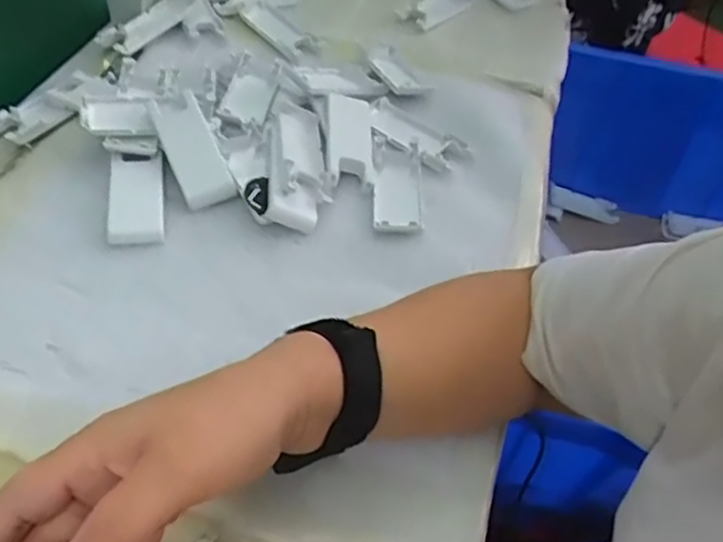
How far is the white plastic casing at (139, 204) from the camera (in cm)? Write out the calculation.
Endpoints: (134, 155), (135, 244)
Real size ≈ 6.7 cm
Size in the image = √((135 - 134)² + (244 - 155)²) = 89 px
Focal length ≈ 660 px
Depth = focal length × real size / size in the image = 660 × 6.7 / 89 = 49.7 cm
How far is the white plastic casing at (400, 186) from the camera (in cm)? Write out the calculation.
Endpoints: (382, 131), (383, 232)
Real size ≈ 8.1 cm
Size in the image = √((383 - 382)² + (232 - 131)²) = 101 px
Depth = focal length × real size / size in the image = 660 × 8.1 / 101 = 52.9 cm
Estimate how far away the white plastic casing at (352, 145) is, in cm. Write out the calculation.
Endpoints: (331, 93), (336, 185)
Real size ≈ 7.7 cm
Size in the image = √((336 - 331)² + (185 - 93)²) = 92 px
Depth = focal length × real size / size in the image = 660 × 7.7 / 92 = 55.2 cm
